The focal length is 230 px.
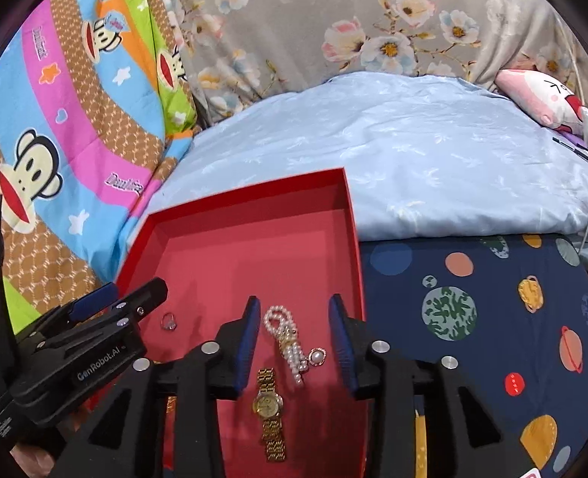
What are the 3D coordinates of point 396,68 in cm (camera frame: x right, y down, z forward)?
(39.8, -66.6, 67.0)

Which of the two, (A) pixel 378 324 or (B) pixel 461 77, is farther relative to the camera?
(B) pixel 461 77

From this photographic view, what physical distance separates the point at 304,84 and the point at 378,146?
695mm

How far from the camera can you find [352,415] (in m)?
0.118

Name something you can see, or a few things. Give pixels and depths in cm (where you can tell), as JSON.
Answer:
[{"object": "gold watch", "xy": [270, 411], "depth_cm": 12.7}, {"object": "pink plush toy", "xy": [540, 100]}, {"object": "red open box", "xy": [350, 234]}, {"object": "silver ring", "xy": [169, 321]}, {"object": "pearl bracelet", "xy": [287, 341]}, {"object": "round pearl earring", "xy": [316, 356], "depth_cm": 15.0}]

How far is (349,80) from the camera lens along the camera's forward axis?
72.2 centimetres

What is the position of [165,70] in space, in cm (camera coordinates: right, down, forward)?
(-46.6, -62.0, 59.5)

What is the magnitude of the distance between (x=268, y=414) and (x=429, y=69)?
3.538ft

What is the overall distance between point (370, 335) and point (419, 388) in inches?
1.20

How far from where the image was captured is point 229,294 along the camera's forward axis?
20.7 cm

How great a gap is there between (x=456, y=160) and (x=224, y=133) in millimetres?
646

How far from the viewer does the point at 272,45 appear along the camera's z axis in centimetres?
68.2

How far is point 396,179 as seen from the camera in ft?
0.828

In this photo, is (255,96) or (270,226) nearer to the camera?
(270,226)

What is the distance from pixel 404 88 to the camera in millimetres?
614

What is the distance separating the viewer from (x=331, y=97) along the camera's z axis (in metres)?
0.704

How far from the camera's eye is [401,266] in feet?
0.665

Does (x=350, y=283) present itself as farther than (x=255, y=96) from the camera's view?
No
